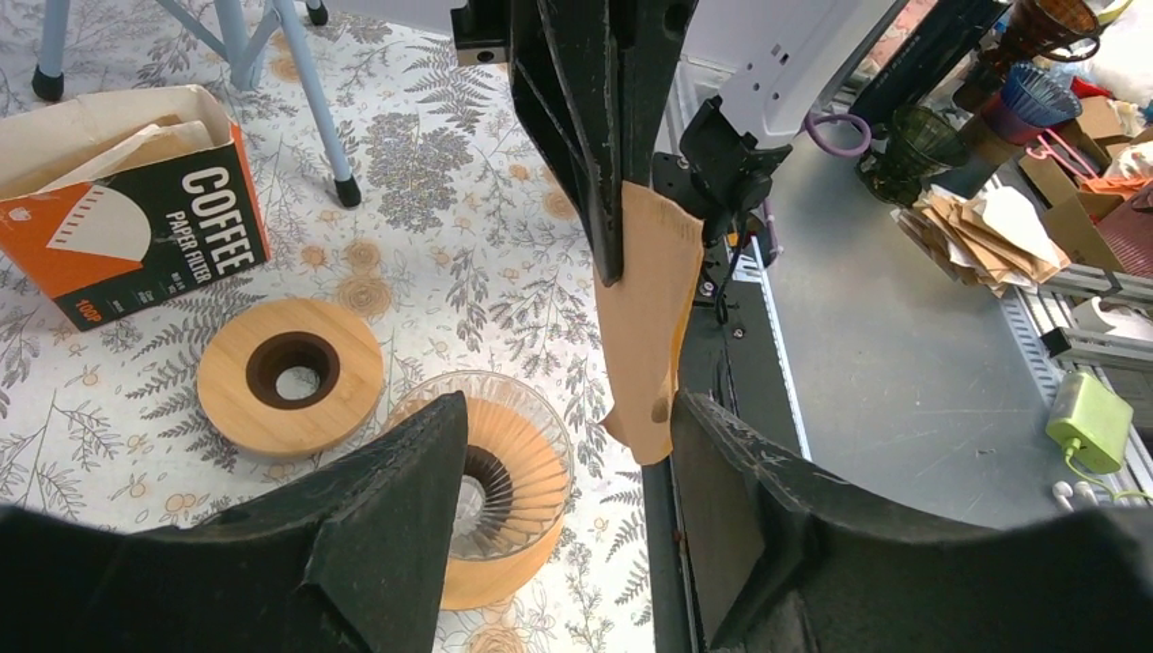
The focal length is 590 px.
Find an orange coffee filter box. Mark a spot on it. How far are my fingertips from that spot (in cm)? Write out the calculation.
Where the fingertips would meet: at (570, 406), depth ≈ 14.9 cm
Orange coffee filter box: at (129, 216), depth ≈ 36.0 cm
Ahead = object depth - fingertip depth = 36.0 - 14.9 = 21.1 cm
Right of the fingertips ≈ -27.8 cm
Down from the fingertips ≈ -9.1 cm
Distance = √(ahead² + right² + down²) = √(21.1² + (-27.8)² + (-9.1)²) = 36.1 cm
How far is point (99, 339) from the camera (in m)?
0.407
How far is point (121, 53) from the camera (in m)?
0.535
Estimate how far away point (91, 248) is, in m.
0.360
